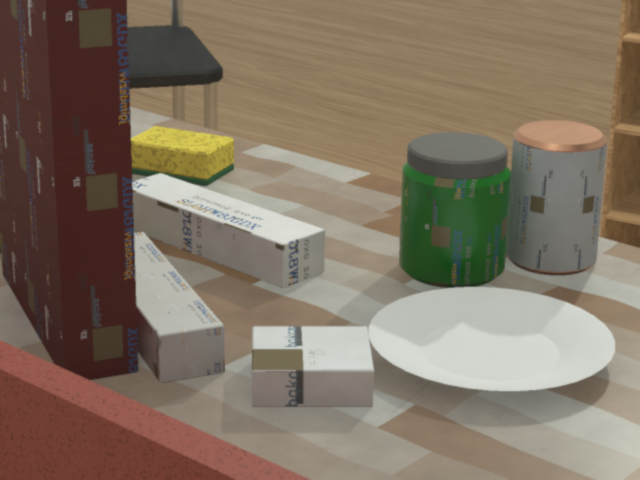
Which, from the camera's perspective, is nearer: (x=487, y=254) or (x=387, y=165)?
(x=487, y=254)

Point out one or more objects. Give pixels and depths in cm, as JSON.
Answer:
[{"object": "jar", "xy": [454, 209], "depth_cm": 112.7}]

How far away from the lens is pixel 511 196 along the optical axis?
3.902ft

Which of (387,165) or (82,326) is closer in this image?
(82,326)

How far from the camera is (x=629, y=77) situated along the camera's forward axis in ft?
8.41

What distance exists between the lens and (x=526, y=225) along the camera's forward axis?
1.18m

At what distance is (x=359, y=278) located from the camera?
117.3cm

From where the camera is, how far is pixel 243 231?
1.17 meters

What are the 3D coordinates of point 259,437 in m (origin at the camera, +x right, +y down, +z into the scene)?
(-0.038, 0.124, 0.929)

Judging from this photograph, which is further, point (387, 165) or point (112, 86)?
point (387, 165)

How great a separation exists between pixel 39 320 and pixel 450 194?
32.1cm

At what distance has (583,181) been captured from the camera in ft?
3.79

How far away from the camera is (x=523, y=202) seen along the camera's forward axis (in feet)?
3.85

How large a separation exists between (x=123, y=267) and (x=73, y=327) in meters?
0.05

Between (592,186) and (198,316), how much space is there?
347 millimetres

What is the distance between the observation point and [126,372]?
1007 mm

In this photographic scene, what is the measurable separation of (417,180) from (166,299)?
22.5cm

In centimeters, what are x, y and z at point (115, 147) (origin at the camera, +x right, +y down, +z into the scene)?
(-13.1, -5.9, 94.8)
